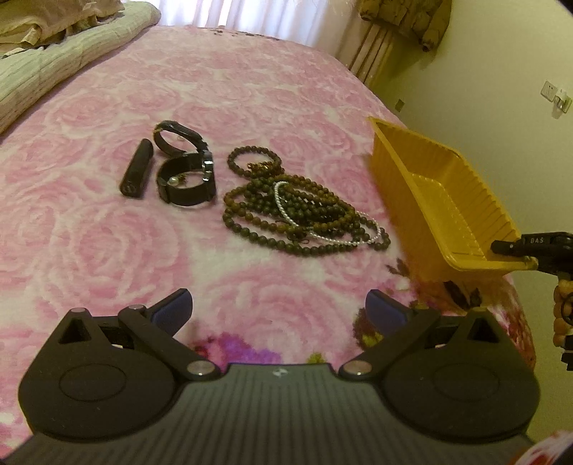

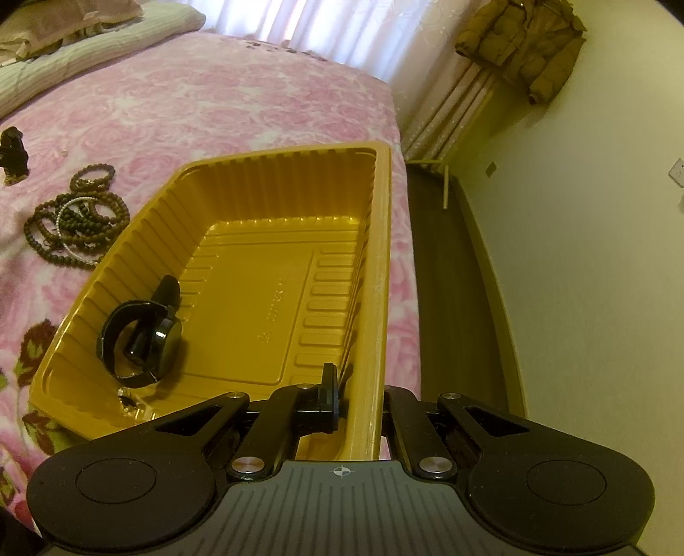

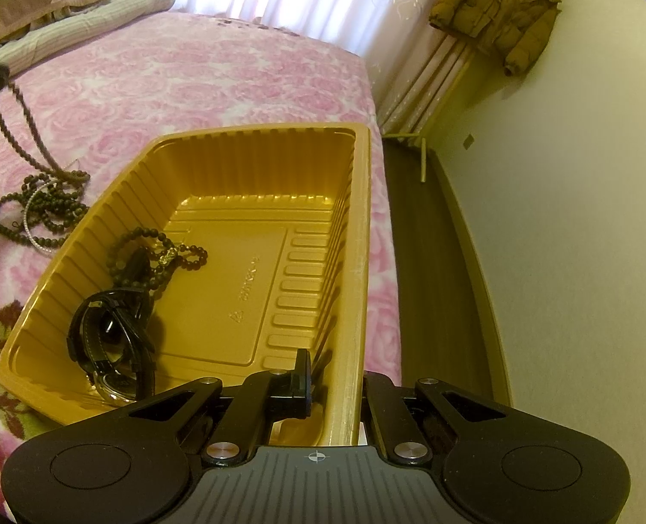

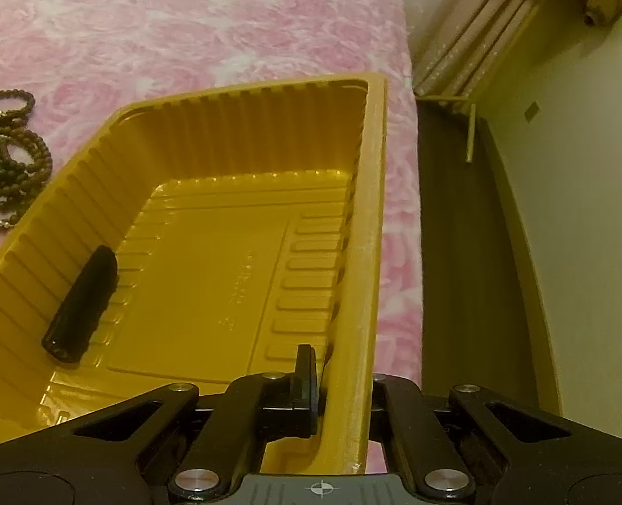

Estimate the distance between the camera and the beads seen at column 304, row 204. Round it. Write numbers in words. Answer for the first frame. twenty-seven centimetres
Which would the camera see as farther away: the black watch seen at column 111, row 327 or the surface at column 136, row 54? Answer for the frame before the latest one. the surface at column 136, row 54
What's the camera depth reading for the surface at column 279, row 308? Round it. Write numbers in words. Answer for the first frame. nineteen centimetres
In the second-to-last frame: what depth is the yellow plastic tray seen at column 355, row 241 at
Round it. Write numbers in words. fifteen centimetres
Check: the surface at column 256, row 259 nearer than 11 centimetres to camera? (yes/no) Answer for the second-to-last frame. no
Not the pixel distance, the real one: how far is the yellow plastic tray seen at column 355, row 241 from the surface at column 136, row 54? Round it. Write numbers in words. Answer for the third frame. seventy-nine centimetres
